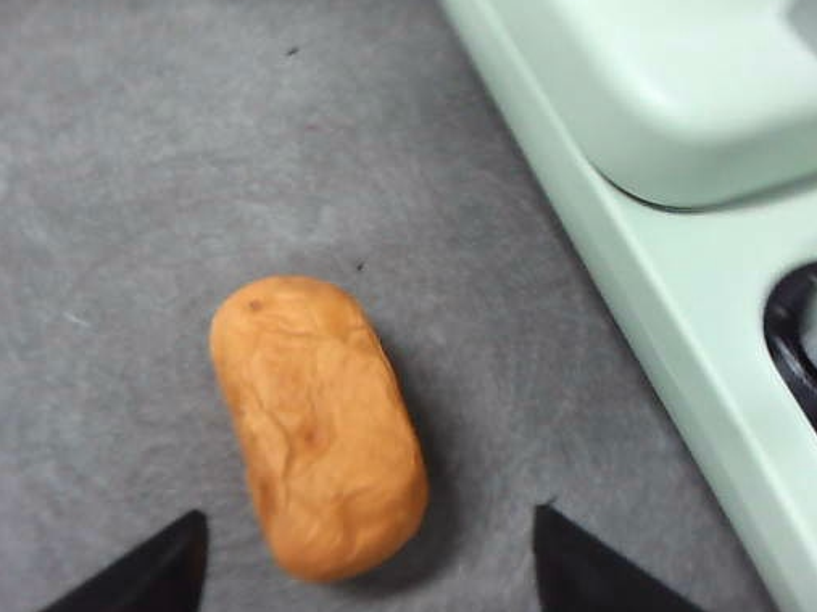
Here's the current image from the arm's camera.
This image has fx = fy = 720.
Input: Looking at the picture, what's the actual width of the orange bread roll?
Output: about 4.5 centimetres
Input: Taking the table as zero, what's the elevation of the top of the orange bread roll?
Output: about 4.7 centimetres
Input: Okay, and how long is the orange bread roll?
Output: about 8.7 centimetres
